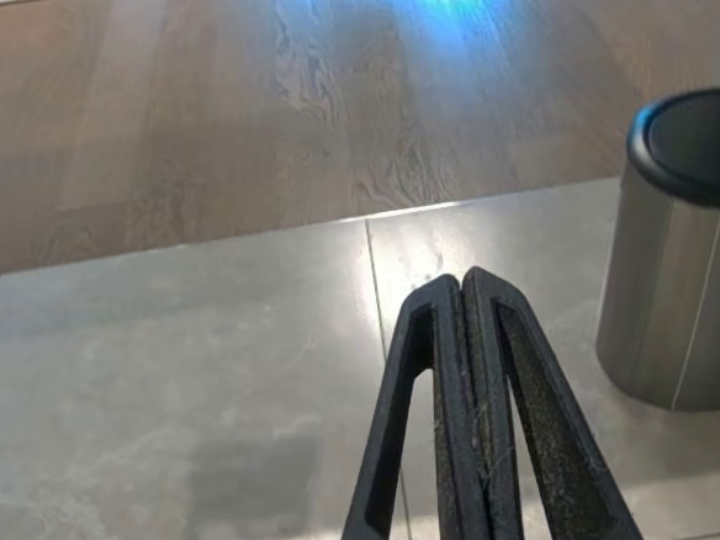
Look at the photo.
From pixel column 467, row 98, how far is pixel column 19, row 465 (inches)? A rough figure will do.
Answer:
35 in.
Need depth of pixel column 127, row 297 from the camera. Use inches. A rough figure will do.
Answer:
44 in.
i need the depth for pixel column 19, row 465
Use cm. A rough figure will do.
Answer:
94 cm.
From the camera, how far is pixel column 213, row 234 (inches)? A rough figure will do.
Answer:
47 in.
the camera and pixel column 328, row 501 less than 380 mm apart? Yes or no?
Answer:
No.
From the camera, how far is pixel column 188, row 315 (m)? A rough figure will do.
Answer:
1.07 m.
